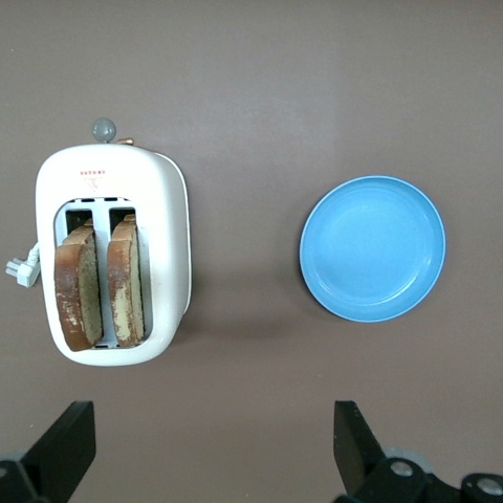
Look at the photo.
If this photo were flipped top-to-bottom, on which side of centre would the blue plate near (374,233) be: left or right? right
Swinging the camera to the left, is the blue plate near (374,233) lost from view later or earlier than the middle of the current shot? earlier
